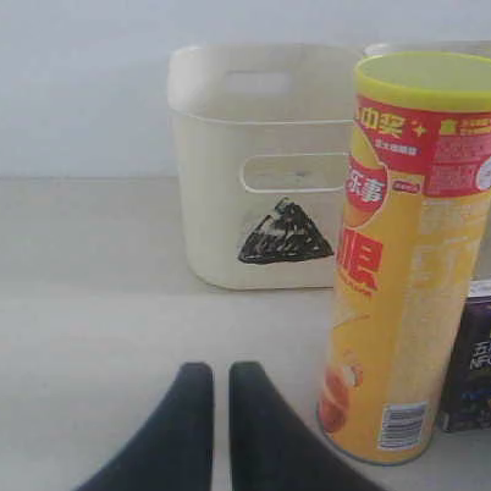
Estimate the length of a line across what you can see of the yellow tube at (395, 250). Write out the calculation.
Physical size ≈ 6.1 cm
Endpoints: (339, 235), (472, 272)
Size in the image = √((472 − 339)² + (272 − 235)²) = 138 px
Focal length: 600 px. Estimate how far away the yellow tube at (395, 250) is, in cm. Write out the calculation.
Distance from the camera = focal length × physical size ÷ size in the image = 600 × 6.1 ÷ 138 = 26.5 cm
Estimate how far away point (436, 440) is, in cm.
35.3
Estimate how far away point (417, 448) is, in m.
0.335
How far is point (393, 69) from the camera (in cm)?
24.7
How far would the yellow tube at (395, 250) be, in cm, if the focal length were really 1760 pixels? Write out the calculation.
Distance from the camera = focal length × physical size ÷ size in the image = 1760 × 6.1 ÷ 138 = 77.8 cm
